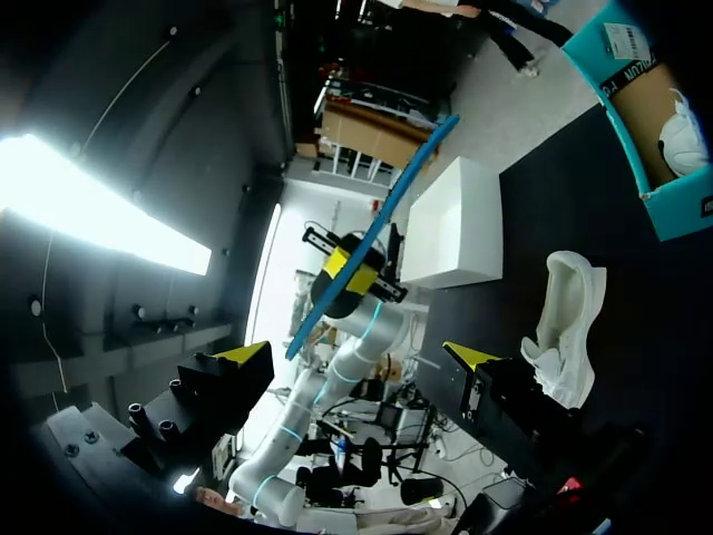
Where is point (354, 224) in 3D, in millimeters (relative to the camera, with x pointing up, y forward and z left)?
(831, 5064, 80)

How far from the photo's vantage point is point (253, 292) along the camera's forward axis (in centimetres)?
457.2

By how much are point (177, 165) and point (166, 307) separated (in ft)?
6.502

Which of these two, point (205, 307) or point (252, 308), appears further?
point (252, 308)

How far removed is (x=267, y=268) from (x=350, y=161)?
2908 millimetres

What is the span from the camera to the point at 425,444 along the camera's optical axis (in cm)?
162.1

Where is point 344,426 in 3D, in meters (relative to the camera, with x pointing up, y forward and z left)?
(-1.666, 1.989, 0.139)

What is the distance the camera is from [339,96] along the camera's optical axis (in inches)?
107.03

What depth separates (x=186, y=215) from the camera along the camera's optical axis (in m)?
2.787

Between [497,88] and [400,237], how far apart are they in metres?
1.919

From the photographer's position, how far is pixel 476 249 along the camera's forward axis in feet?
1.610

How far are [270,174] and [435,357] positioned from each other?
5.345 m

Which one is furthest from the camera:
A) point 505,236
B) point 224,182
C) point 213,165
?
point 224,182

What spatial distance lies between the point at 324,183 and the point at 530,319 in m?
5.148

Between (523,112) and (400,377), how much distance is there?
3.019m

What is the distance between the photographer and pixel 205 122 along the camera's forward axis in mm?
2370

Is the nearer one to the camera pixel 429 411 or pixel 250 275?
pixel 429 411

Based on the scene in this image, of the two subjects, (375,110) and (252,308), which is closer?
(375,110)

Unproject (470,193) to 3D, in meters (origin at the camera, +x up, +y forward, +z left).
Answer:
(0.170, 0.514, -0.274)

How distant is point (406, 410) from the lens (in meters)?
1.683

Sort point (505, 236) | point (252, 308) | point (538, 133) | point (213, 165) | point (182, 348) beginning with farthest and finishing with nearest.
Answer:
point (252, 308) → point (213, 165) → point (182, 348) → point (538, 133) → point (505, 236)

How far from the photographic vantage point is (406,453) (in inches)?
71.92

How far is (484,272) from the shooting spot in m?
0.487
